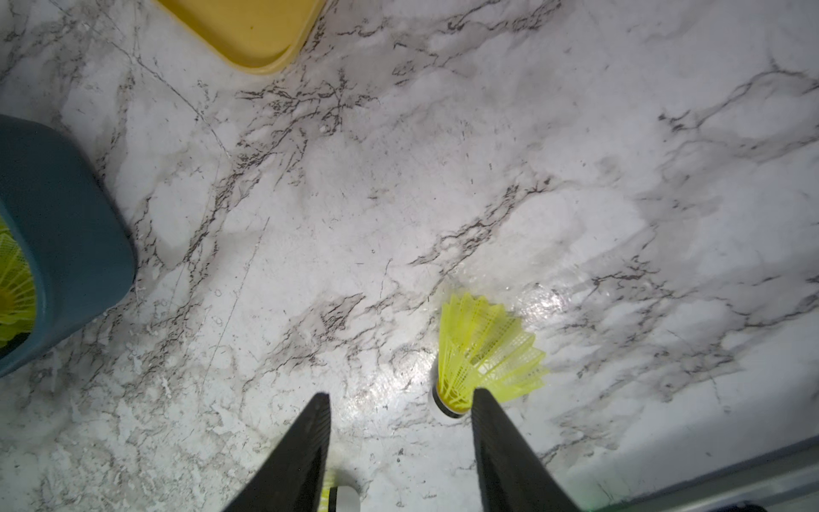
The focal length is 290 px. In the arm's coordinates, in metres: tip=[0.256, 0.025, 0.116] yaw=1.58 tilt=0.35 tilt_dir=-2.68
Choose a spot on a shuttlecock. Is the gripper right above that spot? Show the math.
Shuttlecock: at (487, 354)
Where the gripper would land: (425, 302)
Error right in the picture: about 0.043 m
Error up in the picture: about -0.029 m
Picture right, in the arm's axes = (cos(yaw), sin(yaw)) = (cos(1.58), sin(1.58)) = (-0.009, 1.000)
Picture up, in the arm's axes = (-sin(yaw), cos(yaw)) = (-1.000, -0.009)
Move = error right * picture right + error up * picture up = 0.043 * (-0.009, 1.000) + (-0.029) * (-1.000, -0.009) = (0.029, 0.043) m
New position = tip + move = (0.256, 0.025) + (0.029, 0.043) = (0.285, 0.068) m
Length of the move = sqrt(0.029^2 + 0.043^2) = 0.052 m
Lined up (within 0.02 m)? 0.052 >= 0.02, so no
